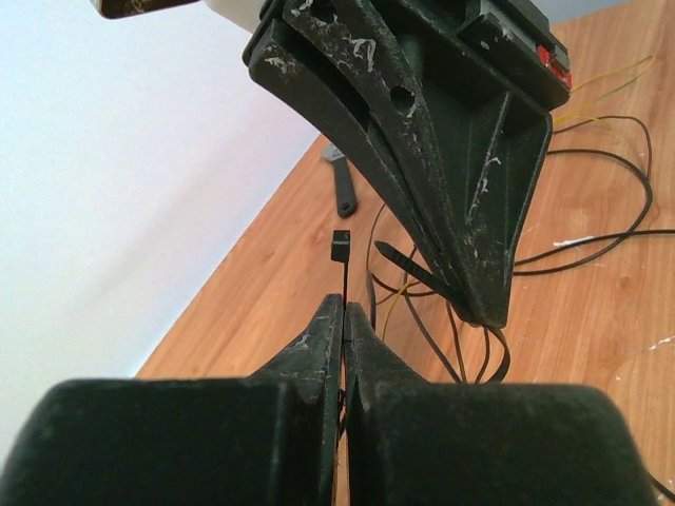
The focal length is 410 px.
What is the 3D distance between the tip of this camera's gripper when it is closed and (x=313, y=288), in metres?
0.255

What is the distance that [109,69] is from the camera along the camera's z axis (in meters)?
0.455

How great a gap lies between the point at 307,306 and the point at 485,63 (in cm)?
29.0

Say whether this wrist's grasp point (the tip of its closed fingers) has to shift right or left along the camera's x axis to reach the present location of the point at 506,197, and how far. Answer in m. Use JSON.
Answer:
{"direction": "right", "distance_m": 0.060}

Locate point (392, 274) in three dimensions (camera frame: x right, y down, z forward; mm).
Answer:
(42, 15, 357)

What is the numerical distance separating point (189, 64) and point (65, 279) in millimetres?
304

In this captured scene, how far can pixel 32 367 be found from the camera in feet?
1.328

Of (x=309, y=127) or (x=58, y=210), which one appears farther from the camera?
(x=309, y=127)

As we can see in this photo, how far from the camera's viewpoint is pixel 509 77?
0.138m

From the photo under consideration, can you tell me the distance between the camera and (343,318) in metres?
0.121

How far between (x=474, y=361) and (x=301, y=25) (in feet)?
0.720

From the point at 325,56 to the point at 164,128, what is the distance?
1.446 feet

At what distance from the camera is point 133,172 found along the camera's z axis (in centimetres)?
47.6

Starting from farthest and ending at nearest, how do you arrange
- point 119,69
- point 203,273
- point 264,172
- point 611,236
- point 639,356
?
point 264,172, point 203,273, point 119,69, point 611,236, point 639,356

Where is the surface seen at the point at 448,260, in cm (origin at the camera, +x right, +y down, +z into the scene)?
(3.4, 0.1, 13.6)

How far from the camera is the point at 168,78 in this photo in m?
0.506

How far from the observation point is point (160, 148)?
500 millimetres

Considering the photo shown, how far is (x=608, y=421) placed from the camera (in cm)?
3.2

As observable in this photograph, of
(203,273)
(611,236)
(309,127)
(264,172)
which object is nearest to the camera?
(611,236)

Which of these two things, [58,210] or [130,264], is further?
[130,264]

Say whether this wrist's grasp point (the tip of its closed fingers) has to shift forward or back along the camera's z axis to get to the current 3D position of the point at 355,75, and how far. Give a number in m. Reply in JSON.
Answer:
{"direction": "back", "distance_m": 0.027}

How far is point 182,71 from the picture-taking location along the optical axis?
1.706 ft

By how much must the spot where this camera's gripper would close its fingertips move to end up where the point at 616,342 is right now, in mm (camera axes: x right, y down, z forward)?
(152, 29, 77)

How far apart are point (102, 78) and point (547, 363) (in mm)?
510

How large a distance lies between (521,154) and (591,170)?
217 millimetres

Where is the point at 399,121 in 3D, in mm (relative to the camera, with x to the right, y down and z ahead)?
(17, -41, 125)
